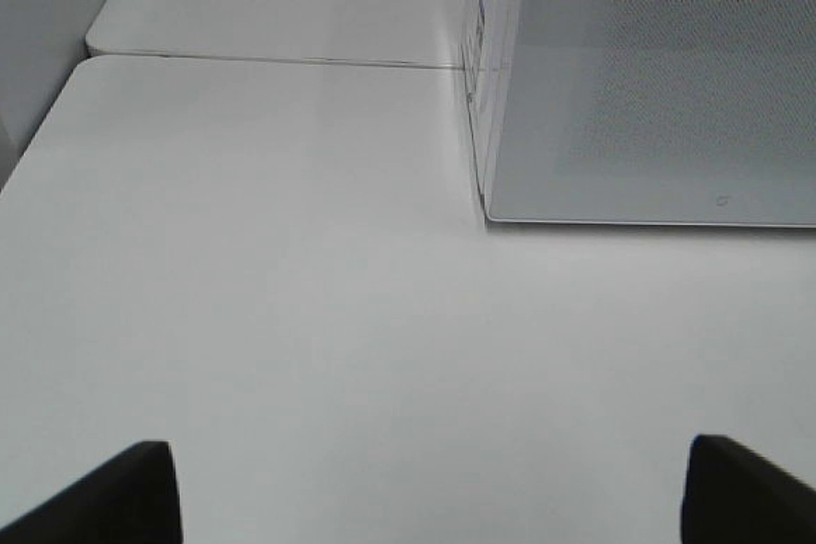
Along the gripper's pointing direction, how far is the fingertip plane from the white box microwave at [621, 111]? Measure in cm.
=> Close to 36.4 cm.
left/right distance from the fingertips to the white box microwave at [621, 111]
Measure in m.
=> Approximately 0.128 m right.
